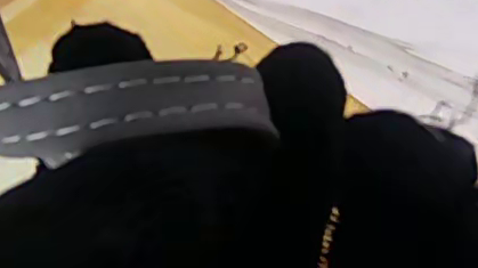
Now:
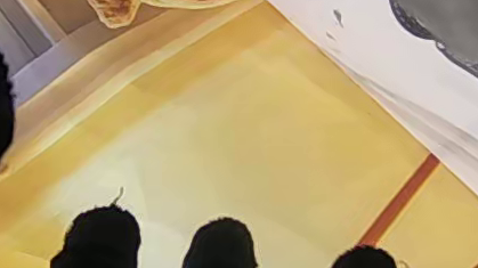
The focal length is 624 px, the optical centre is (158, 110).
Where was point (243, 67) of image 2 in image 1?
[110, 2]
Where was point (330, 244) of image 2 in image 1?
hidden
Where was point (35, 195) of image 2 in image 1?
out of view
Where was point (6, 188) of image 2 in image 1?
out of view
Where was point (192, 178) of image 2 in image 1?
hidden
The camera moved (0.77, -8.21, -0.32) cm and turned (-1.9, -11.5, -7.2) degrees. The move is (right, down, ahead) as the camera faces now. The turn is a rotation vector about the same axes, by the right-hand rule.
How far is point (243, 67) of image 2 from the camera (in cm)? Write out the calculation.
Match in image 1: (110, 2)
Lens distortion: small
Corrected for the turn = (110, 2) rotated by (1.9, 11.5, 7.2) degrees = (251, -18)
Shift in y = -18 - 67 = -85 px
Pixels from centre = -18 - 110 = -128 px
Depth = (focal length * move down - pixels from centre * move ahead) / shift = (624 * (-8.21) - (-128) * (-0.32)) / (-85) = (-5123.04 - 40.96) / (-85) = -5164 / (-85) = 60.8 cm
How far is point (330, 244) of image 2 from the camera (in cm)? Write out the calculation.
Match in image 1: hidden, so can't triangulate
Depth by eye ≈ 52.9 cm
